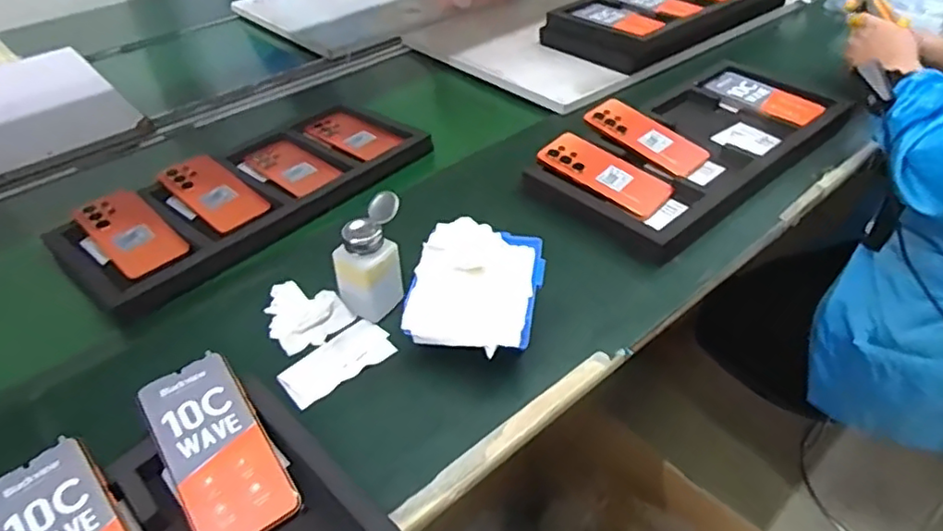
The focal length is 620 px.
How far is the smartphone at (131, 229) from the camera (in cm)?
76.5
